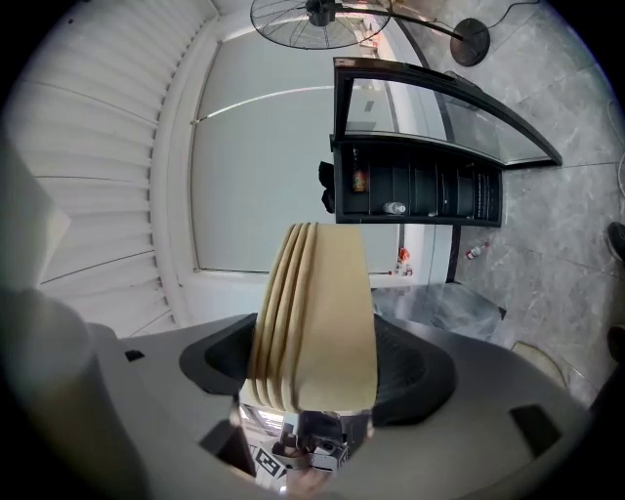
What's the range from the camera to pixel (373, 278)? Tell me briefly.
Somewhere near 1.113 m.

Looking at this photo, what's the depth of pixel (192, 299)? Answer in a sentence.
The camera is 1.232 m from pixel (192, 299).

Checking: how far is pixel (347, 136) from pixel (192, 299)? Answer in a sentence.
The distance is about 1.838 m.

I'd like to know the distance between pixel (188, 224) and pixel (245, 144). Answer in a sentence.
I'd say 0.979 m.

